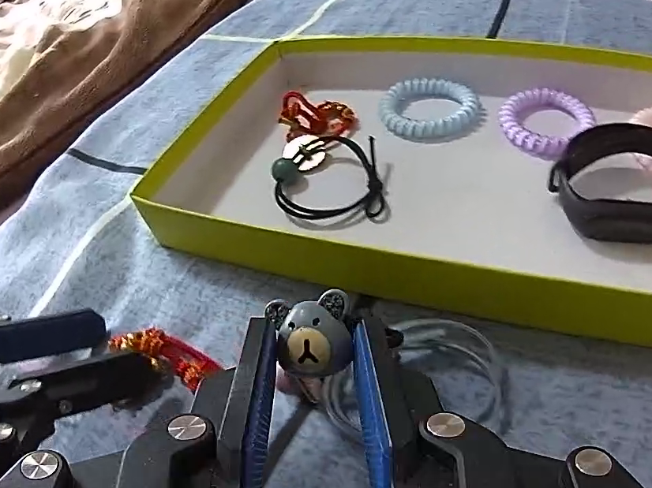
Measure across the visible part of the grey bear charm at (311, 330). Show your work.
Real size ≈ 2.0 cm
Edges: (305, 301), (322, 377)
Size in the image = √((322 − 305)² + (377 − 301)²) = 78 px
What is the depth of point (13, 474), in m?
0.06
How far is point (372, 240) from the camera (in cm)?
20.1
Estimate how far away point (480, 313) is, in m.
0.16
